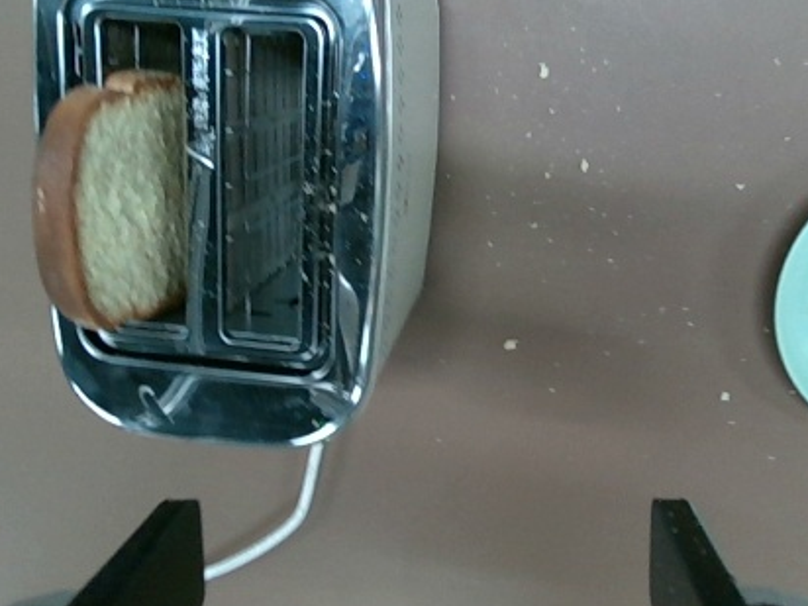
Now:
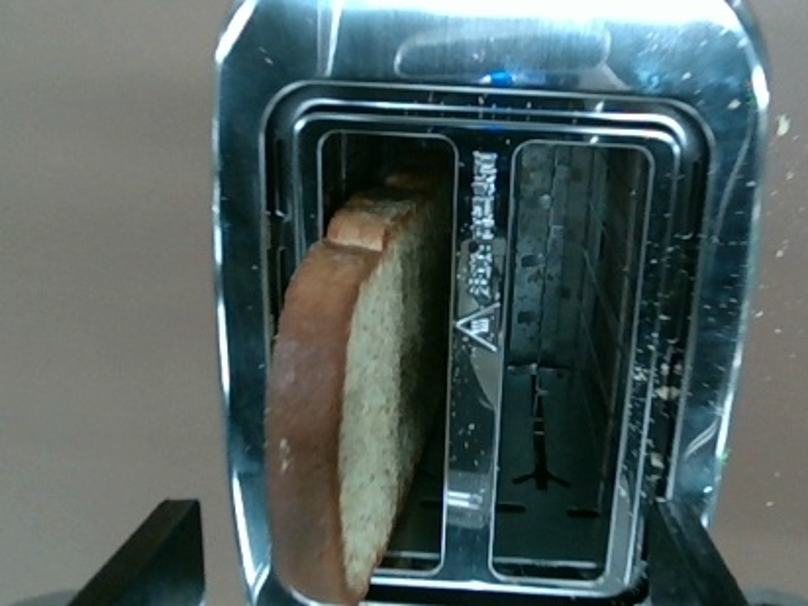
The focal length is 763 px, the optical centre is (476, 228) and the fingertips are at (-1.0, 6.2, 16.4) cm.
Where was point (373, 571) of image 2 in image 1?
[128, 320]
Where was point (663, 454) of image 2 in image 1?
[332, 252]
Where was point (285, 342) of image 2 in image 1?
[48, 132]
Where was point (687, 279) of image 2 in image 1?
[333, 121]
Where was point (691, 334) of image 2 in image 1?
[339, 162]
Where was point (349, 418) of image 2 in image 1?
[90, 186]
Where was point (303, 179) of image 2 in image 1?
[87, 48]
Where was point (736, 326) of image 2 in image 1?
[370, 157]
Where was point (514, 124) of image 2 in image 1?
[215, 13]
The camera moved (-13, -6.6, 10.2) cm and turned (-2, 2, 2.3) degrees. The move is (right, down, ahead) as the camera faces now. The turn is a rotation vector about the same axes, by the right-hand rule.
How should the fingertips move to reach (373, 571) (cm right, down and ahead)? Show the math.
In image 1: (128, 320)
Lens distortion: small
Corrected for the turn = (128, 320) rotated by (2, -2, -2.3) degrees = (100, 309)
Shift in x = 100 − 373 = -273 px
Pixels from centre = 100 − 476 = -376 px
Depth = (focal length × move right − pixels from centre × move ahead) / shift = (763 × (-13) − (-376) × 10.2) / (-273) = (-9919 − (-3835.2)) / (-273) = -6083.8 / (-273) = 22.3 cm
Right of the camera = (x − centre x) × depth / focal length = (373 − 476) × 22.3 / 763 = -3.0 cm
Down from the camera = (y − centre y) × depth / focal length = (571 − 228) × 22.3 / 763 = 10.0 cm
Offset = (right, down, depth) − fingertips = (-3.0, 10.0, 22.3) − (-1.0, 6.2, 16.4) = (-2.0, 3.8, 5.9) cm
Between the fingers? no
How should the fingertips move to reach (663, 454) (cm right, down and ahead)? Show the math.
In image 1: (332, 252)
Lens distortion: small
Corrected for the turn = (332, 252) rotated by (2, -2, -2.3) degrees = (305, 232)
Shift in x = 305 − 663 = -358 px
Pixels from centre = 305 − 476 = -171 px
Depth = (focal length × move right − pixels from centre × move ahead) / shift = (763 × (-13) − (-171) × 10.2) / (-358) = (-9919 − (-1744.2)) / (-358) = -8174.8 / (-358) = 22.8 cm
Right of the camera = (x − centre x) × depth / focal length = (663 − 476) × 22.8 / 763 = 5.6 cm
Down from the camera = (y − centre y) × depth / focal length = (454 − 228) × 22.8 / 763 = 6.8 cm
Offset = (right, down, depth) − fingertips = (5.6, 6.8, 22.8) − (-1.0, 6.2, 16.4) = (6.6, 0.6, 6.4) cm
Between the fingers? no
